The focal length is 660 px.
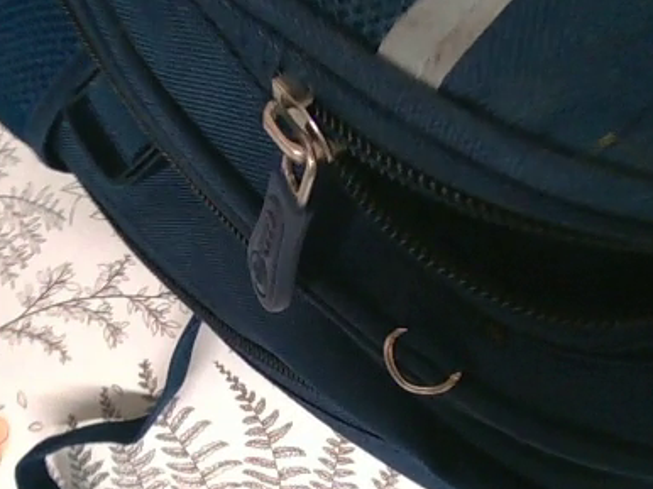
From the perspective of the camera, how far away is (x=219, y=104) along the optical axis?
0.128m

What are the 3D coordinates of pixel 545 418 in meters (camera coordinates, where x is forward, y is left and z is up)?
(0.114, -0.037, -0.030)

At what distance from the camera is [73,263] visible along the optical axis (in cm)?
24.8

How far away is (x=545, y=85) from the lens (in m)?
0.079

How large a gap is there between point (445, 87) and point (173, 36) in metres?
0.070

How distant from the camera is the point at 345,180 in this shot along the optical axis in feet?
0.321

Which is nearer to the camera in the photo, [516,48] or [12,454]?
[516,48]

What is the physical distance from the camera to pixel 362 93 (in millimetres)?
87

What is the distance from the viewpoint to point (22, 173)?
0.258 m

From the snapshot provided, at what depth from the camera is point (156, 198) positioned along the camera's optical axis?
0.560 feet

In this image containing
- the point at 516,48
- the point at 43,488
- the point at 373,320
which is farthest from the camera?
the point at 43,488

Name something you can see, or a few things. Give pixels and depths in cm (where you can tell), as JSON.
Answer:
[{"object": "metal ring", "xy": [423, 364]}, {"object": "loose dark strap", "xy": [85, 440], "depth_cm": 22.1}]

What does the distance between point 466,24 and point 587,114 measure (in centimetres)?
1.7

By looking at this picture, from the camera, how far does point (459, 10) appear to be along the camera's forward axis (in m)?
0.081

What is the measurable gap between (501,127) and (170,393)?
0.565 ft

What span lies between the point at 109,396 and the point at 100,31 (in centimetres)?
14.5

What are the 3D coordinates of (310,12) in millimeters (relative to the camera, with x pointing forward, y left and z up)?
(89, 2, 30)

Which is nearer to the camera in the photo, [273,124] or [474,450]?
[273,124]
